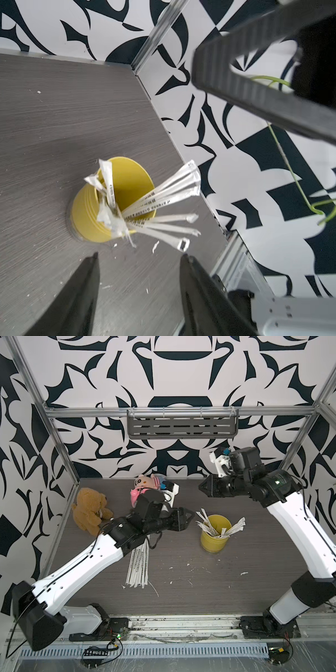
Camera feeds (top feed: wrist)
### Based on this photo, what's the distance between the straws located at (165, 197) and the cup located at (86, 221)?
13.2 cm.

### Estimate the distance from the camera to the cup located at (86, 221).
28.3 cm.

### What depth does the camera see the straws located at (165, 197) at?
31.3 cm.

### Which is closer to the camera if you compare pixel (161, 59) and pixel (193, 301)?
Pixel (193, 301).

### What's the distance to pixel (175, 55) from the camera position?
69.7 cm.

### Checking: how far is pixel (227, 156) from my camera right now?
69.9 cm.

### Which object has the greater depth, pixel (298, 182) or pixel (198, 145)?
Pixel (198, 145).

